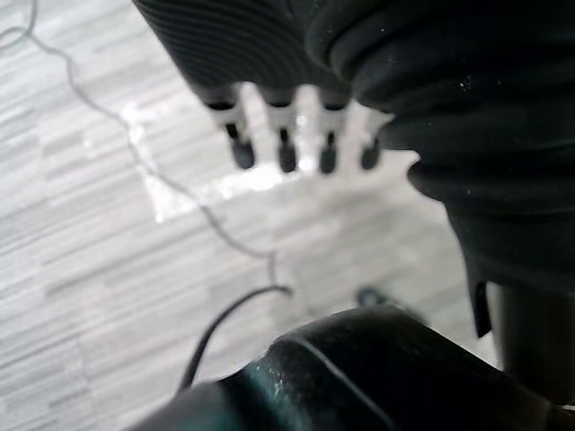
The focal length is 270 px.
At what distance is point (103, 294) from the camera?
0.610 meters

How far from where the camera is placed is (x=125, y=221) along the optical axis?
655mm

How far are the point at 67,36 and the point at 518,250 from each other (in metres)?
1.216

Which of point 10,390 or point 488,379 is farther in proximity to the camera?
point 10,390

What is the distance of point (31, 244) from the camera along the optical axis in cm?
66.0

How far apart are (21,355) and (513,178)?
0.902 metres

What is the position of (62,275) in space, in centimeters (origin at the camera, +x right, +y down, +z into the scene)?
(-55.0, 12.3, 63.4)

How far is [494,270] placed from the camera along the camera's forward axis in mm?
66

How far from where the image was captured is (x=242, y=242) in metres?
0.613

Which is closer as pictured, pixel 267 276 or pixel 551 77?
pixel 551 77

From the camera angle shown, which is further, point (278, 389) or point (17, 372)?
point (17, 372)

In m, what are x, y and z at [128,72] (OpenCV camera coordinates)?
(-0.473, -0.429, 0.765)

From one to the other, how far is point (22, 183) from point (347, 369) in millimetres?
985

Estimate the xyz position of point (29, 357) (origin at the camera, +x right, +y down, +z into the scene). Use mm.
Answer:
(-591, 299, 588)

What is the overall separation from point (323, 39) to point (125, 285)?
0.702m

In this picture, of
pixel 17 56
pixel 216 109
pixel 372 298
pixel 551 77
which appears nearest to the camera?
pixel 551 77

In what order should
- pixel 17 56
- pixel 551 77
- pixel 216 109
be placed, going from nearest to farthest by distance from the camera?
pixel 551 77 < pixel 216 109 < pixel 17 56

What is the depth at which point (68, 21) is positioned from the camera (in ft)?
2.736

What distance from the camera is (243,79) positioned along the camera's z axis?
3.85 inches

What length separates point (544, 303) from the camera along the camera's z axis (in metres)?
0.061

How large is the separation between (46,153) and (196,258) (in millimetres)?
532

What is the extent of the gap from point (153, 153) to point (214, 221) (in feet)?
0.839

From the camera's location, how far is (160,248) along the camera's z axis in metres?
0.629
